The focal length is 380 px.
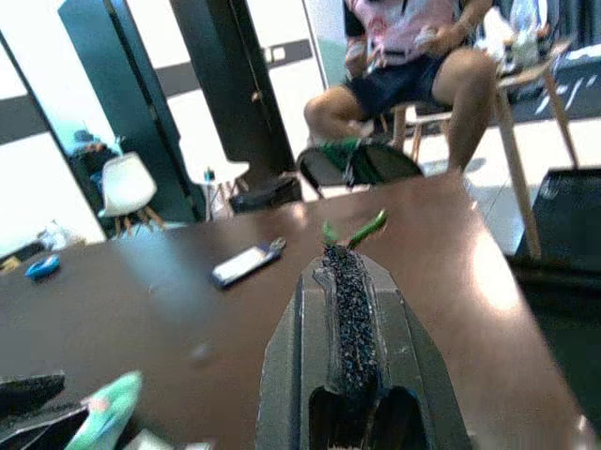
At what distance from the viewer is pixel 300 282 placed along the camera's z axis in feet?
0.306

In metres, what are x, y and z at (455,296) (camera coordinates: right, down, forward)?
(0.150, 0.074, 0.369)

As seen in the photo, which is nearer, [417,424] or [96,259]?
[417,424]

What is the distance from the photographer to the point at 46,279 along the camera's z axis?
0.883 m

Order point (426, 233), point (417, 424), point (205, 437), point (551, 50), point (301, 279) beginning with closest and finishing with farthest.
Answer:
point (417, 424)
point (301, 279)
point (205, 437)
point (426, 233)
point (551, 50)

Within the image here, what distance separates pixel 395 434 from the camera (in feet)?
0.227

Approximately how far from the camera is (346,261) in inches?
3.88

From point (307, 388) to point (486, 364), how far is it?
0.881 ft

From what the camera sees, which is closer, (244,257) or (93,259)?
(244,257)

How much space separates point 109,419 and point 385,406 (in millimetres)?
282

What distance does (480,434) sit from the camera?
0.774 ft

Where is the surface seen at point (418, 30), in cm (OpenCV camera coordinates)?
(37.9, -61.7, 122.8)

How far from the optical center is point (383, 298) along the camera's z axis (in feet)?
0.283

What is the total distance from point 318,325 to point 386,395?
0.018m

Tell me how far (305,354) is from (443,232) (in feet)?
1.483

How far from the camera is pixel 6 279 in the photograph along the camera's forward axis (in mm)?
981

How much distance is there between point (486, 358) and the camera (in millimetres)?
289

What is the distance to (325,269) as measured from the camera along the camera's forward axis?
95 millimetres

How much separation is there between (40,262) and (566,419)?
3.453 feet

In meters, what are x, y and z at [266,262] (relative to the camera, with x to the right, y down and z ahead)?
(-0.052, 0.063, 0.562)

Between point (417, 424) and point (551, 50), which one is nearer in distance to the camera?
point (417, 424)

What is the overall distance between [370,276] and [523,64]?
141.2cm

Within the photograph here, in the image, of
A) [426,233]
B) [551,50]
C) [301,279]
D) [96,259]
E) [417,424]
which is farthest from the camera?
[551,50]
